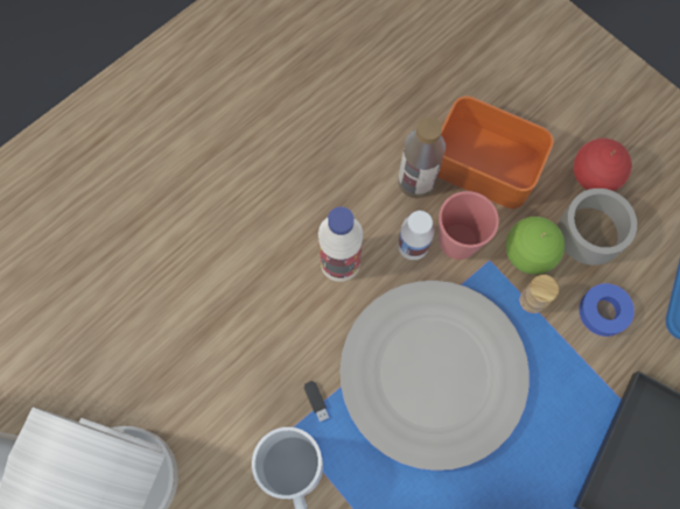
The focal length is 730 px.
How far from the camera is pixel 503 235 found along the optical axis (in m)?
0.989

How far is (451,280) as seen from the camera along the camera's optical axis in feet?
3.178

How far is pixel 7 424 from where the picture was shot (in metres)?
0.909

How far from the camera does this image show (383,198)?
3.300ft

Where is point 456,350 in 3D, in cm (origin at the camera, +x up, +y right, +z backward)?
(-12.3, 15.1, -93.3)

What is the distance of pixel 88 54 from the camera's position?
2080 mm

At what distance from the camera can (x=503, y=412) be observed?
89.9 cm

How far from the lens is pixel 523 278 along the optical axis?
96.9 cm

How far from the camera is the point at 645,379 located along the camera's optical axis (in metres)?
0.913

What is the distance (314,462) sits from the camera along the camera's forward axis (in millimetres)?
889
